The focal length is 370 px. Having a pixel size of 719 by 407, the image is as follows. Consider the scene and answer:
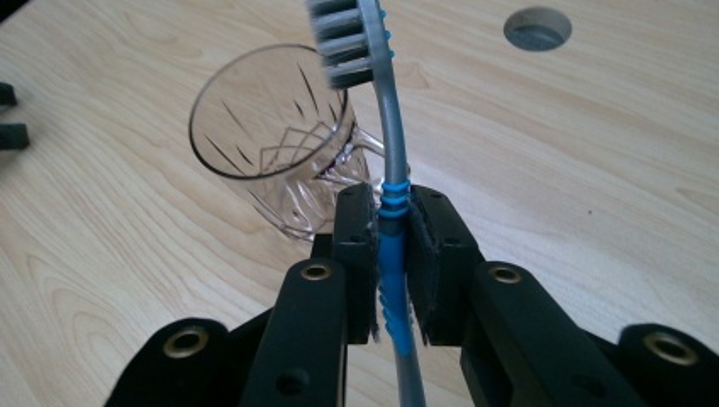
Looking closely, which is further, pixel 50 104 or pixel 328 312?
pixel 50 104

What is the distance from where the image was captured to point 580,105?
0.25 meters

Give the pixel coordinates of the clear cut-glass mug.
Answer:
(277, 144)

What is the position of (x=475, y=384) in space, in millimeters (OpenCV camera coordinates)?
(22, 35, 70)

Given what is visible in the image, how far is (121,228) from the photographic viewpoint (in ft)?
0.92

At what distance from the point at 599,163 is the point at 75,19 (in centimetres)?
54.5

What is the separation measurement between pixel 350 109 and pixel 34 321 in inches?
10.79

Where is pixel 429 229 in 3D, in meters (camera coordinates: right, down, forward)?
(0.016, 0.006, 0.084)

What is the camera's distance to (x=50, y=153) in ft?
1.09

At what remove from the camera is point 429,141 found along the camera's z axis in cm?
26.3

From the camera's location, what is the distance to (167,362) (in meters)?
0.05

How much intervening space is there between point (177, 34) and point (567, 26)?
0.36m

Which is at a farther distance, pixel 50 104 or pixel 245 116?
pixel 50 104

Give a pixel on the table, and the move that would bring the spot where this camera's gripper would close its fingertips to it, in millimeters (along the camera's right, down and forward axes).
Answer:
(592,153), offset (143, -39, 125)

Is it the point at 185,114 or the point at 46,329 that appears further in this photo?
the point at 185,114

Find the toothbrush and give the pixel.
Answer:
(384, 128)

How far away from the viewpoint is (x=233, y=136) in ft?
0.67

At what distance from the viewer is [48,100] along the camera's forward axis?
365 millimetres

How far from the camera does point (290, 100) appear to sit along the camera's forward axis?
219mm

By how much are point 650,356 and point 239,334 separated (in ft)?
0.21
